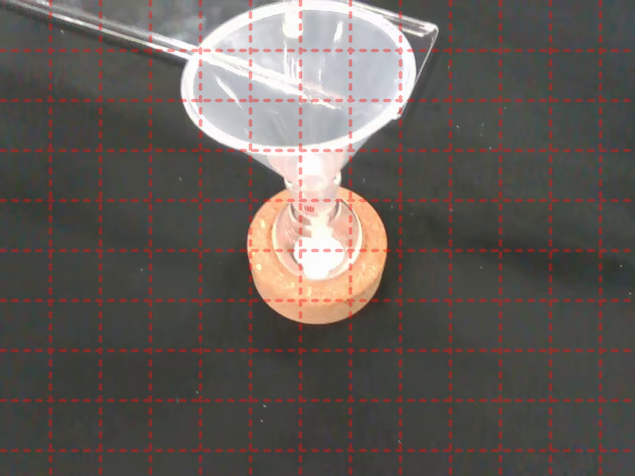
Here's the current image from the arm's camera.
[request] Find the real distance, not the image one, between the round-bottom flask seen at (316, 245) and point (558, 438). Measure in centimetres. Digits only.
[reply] 16.2
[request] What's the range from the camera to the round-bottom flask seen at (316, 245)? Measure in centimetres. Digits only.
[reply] 32.2
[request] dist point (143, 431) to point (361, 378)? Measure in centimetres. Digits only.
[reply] 11.8
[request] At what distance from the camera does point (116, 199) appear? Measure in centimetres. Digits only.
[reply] 38.4
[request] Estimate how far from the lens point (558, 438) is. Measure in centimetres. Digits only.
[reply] 32.0
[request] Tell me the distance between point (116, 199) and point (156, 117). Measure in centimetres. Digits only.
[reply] 7.0
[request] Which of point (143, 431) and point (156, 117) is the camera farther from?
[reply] point (156, 117)
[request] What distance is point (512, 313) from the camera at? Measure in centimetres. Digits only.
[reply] 35.4
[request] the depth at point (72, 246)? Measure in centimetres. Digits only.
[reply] 36.7
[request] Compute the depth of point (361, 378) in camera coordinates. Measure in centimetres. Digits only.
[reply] 33.2
